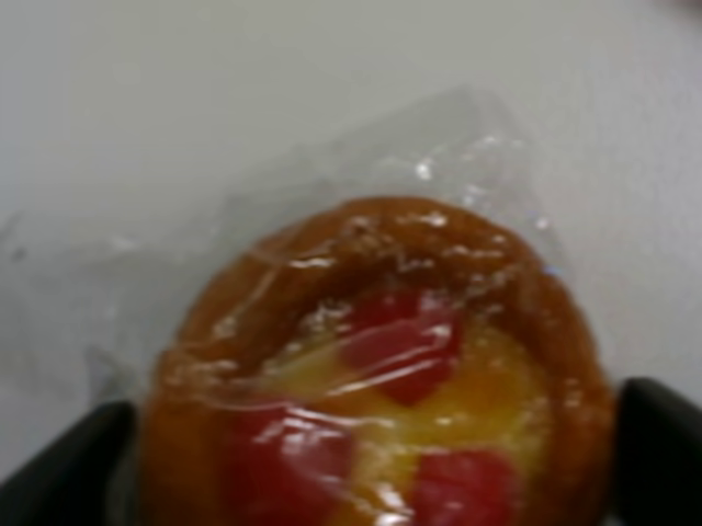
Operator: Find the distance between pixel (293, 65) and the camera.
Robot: 120 mm
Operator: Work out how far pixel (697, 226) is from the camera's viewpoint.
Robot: 105 mm
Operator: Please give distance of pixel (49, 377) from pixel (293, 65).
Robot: 73 mm
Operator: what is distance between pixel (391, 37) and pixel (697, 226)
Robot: 59 mm
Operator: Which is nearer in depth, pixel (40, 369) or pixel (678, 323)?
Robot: pixel (678, 323)
